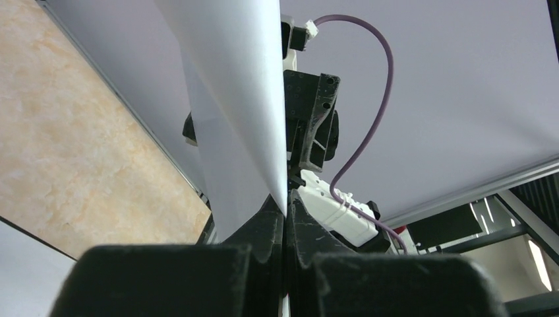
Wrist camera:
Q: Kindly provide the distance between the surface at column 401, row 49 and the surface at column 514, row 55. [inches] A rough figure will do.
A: 10 inches
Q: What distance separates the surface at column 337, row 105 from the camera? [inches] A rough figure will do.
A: 29 inches
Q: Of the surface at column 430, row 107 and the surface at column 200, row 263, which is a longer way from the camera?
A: the surface at column 430, row 107
